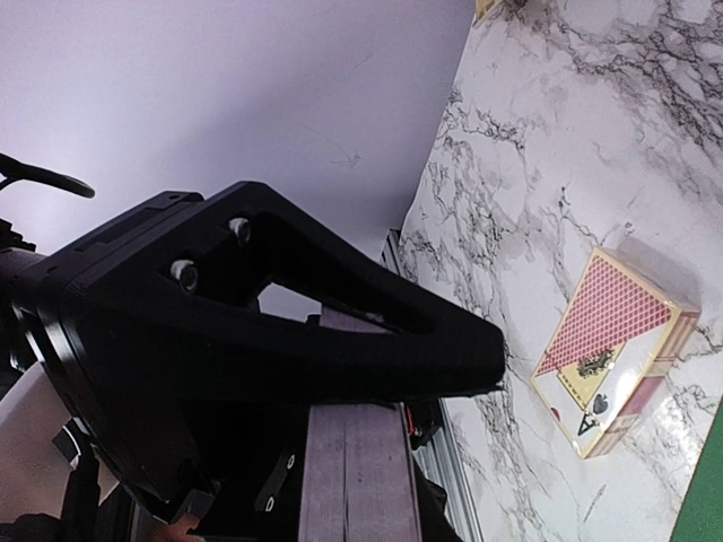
1. Need the farther of point (363, 207) and point (173, 509) from the camera. Answer in a sentence.
Between point (363, 207) and point (173, 509), the one lying at greater depth is point (363, 207).
2. From the camera, how far is point (363, 128)? Tell me briefly.
The distance between the lens and point (363, 128) is 49 cm.
3. How far away from the viewer does point (263, 204) sit? Answer in a sentence.
The distance from the camera to point (263, 204) comes out to 10 cm.
4. Where along the depth axis is point (214, 180), counting from the camera? Answer in a sentence.
From where the picture was taken, point (214, 180) is about 52 cm away.
